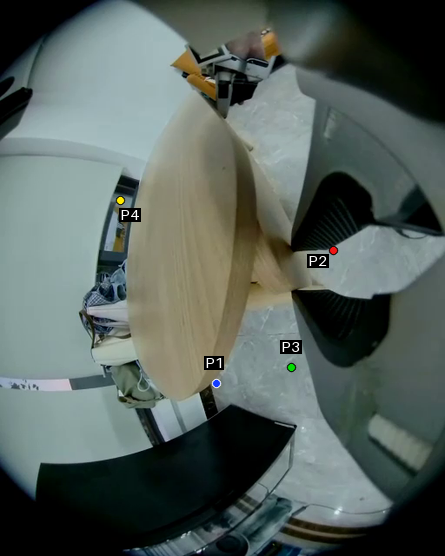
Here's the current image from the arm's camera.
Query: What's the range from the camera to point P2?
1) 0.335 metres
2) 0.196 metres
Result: 1)
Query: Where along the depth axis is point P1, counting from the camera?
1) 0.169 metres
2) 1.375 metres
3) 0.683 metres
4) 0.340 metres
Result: 3)
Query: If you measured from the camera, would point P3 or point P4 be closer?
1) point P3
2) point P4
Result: 1)
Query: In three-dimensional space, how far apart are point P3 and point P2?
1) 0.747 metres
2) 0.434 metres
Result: 2)
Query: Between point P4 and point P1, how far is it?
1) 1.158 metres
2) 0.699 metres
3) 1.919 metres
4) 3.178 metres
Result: 3)
